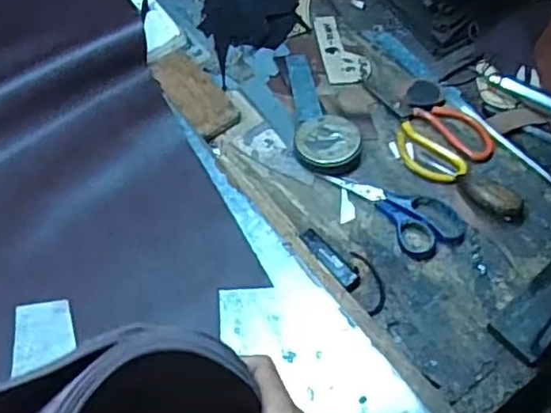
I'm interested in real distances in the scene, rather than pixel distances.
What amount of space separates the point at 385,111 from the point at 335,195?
0.134 m

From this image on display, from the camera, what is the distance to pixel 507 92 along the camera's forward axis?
777mm

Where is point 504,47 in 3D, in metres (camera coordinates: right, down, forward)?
(0.298, -0.208, 0.813)

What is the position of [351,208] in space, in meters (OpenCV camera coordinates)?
(0.083, 0.002, 0.686)

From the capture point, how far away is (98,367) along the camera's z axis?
0.328m

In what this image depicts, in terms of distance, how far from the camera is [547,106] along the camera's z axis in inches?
29.85

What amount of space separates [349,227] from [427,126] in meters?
0.163

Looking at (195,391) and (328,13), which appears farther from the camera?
(328,13)

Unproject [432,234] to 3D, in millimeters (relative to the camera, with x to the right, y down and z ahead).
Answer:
(163, 29, 647)

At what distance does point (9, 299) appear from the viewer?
63.4 cm

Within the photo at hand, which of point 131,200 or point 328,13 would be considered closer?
point 131,200

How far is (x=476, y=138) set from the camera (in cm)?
71.4

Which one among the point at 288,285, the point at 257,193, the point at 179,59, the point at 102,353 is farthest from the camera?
the point at 179,59

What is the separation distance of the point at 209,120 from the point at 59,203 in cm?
19.6

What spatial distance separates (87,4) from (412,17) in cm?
44.4

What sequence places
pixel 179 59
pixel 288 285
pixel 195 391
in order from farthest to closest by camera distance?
pixel 179 59
pixel 288 285
pixel 195 391

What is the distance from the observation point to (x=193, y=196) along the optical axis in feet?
2.244

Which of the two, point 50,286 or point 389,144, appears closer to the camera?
point 50,286

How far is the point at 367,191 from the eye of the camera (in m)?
0.690

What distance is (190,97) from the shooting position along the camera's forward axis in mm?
780

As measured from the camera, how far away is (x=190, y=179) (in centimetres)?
69.7

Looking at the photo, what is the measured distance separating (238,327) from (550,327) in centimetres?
29.3

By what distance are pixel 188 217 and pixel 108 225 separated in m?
0.089
